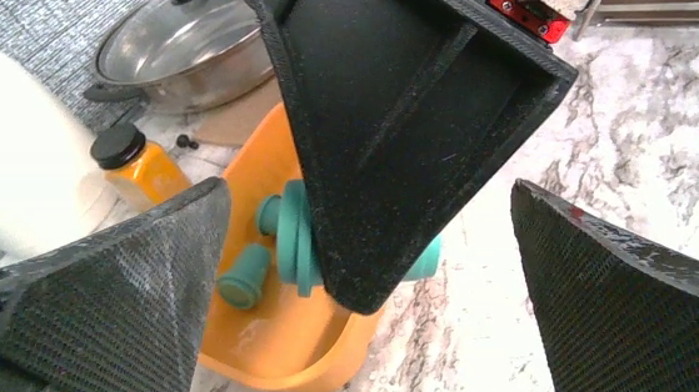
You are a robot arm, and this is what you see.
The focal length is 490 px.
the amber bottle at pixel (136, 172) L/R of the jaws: left
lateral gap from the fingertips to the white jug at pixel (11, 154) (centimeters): left: 30.2
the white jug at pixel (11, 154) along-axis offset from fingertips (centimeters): 16.7
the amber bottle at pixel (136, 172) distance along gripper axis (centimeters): 15.1
